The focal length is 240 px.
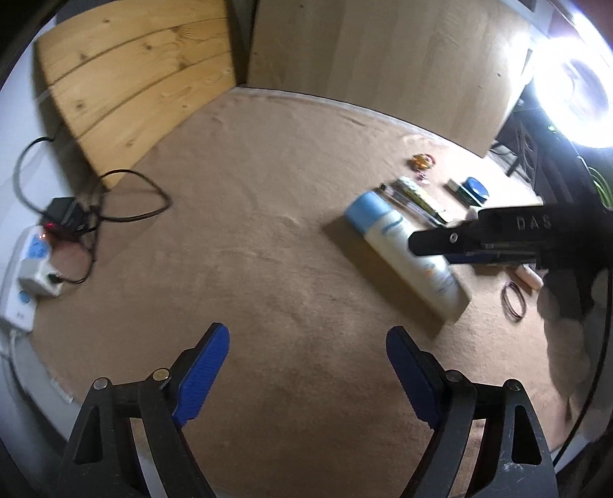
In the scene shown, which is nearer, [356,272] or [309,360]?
[309,360]

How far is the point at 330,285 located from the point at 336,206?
0.088m

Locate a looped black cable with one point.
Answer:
(127, 195)

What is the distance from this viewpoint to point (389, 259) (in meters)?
0.196

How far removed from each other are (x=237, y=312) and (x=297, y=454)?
114mm

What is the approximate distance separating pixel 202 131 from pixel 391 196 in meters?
0.278

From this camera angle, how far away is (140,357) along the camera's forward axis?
0.137 metres

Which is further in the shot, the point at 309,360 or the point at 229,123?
the point at 229,123

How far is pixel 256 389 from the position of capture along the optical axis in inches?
5.60

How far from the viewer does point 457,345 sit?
0.172m

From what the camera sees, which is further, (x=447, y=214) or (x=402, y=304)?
(x=447, y=214)

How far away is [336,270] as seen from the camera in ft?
0.646

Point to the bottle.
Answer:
[402, 249]

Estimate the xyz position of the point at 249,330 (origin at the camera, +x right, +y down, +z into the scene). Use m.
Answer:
(-0.042, 0.051, 0.163)

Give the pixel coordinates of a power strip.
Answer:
(17, 310)

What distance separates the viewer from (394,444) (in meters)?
0.127

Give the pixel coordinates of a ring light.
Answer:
[575,96]

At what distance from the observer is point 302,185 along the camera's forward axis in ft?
0.800

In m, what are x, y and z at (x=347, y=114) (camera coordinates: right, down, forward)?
(0.069, -0.255, 0.353)

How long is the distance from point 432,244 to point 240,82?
1.718 ft

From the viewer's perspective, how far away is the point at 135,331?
0.146 meters
